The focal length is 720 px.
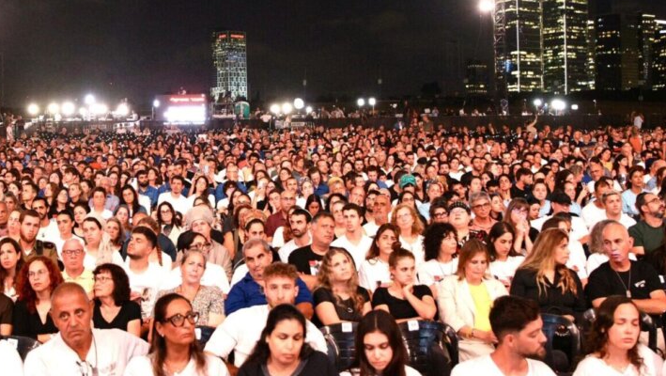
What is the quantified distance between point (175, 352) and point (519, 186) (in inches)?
377

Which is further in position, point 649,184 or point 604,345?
point 649,184

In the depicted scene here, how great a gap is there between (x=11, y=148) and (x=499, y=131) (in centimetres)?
2367

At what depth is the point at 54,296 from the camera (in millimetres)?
4140

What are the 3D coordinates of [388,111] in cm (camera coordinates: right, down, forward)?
(538, -763, 7462)

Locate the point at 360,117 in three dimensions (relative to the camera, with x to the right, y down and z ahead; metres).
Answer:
(1.79, -4.85, 51.57)

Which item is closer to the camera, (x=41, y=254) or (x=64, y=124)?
(x=41, y=254)

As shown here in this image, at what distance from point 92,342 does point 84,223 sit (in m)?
3.28

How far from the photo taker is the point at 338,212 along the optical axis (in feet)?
27.0

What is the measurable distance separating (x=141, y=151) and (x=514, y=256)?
1858 cm

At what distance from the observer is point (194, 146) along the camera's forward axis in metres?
26.0

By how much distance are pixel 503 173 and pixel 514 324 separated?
9082 millimetres

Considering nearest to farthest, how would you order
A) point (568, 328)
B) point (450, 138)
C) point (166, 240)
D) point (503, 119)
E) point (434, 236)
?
point (568, 328) < point (434, 236) < point (166, 240) < point (450, 138) < point (503, 119)

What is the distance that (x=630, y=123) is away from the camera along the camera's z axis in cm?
3587

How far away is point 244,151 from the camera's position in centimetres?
2120

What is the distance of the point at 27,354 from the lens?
13.5 ft

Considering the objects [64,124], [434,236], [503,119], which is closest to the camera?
[434,236]

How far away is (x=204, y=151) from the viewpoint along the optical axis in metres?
22.3

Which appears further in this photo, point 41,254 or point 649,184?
point 649,184

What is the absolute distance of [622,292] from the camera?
6106 millimetres

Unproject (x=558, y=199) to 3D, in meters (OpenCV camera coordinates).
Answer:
(2.87, 0.16, 9.81)

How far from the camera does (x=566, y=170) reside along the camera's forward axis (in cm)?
1264

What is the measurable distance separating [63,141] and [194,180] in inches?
930
